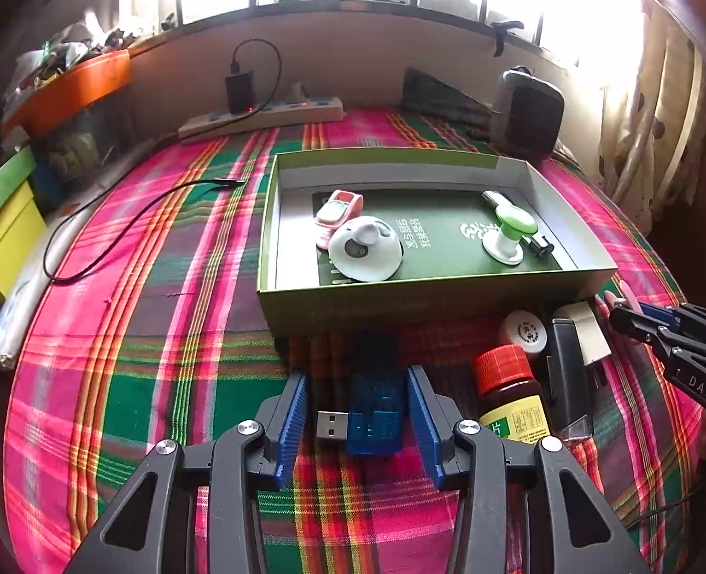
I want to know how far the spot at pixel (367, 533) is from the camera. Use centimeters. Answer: 8.2
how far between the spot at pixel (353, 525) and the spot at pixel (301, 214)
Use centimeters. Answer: 19.6
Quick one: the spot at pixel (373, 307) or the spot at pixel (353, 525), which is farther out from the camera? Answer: spot at pixel (373, 307)
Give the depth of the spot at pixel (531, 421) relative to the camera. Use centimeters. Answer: 8.4
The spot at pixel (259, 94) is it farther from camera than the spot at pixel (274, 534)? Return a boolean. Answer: true
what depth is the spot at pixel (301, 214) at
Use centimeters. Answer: 20.5
